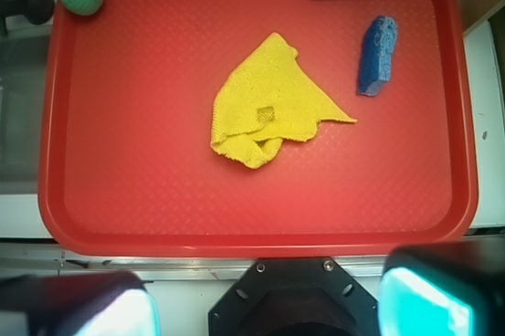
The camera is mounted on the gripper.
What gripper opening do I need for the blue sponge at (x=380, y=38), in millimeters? About 28 mm
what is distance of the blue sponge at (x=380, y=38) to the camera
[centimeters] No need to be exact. About 27 cm
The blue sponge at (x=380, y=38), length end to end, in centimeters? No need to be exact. About 7 cm
